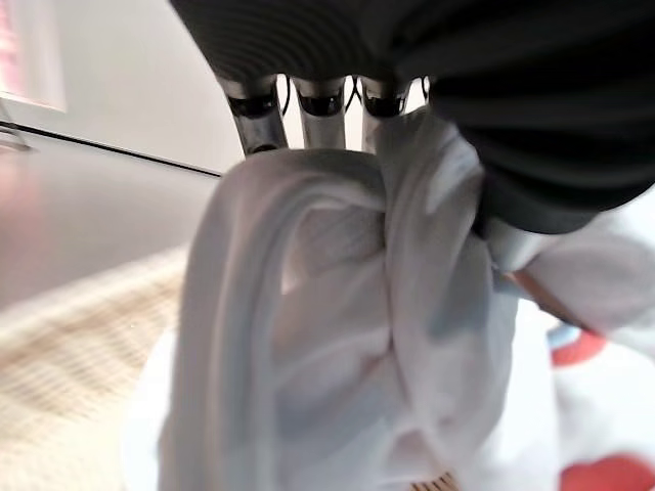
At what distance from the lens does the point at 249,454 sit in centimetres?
8.6

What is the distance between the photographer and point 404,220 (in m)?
0.089

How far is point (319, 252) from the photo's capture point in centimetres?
9.5

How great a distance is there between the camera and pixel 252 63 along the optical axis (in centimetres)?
6.8

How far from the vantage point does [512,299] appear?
4.04 inches

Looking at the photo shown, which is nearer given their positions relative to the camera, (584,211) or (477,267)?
(584,211)

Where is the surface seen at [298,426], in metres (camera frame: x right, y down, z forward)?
(-0.010, 0.046, 0.091)

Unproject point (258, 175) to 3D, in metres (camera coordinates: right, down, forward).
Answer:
(-0.022, -0.025, 0.092)

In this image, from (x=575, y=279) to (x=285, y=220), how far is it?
0.116m

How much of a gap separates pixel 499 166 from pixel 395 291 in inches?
1.67

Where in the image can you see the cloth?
(338, 337)

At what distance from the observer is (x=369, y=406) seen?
0.312 feet

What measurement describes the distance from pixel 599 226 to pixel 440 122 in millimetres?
75

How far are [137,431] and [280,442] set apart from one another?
105 millimetres

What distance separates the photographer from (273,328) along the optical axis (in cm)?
9.2

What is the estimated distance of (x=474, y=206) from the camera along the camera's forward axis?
0.278 feet
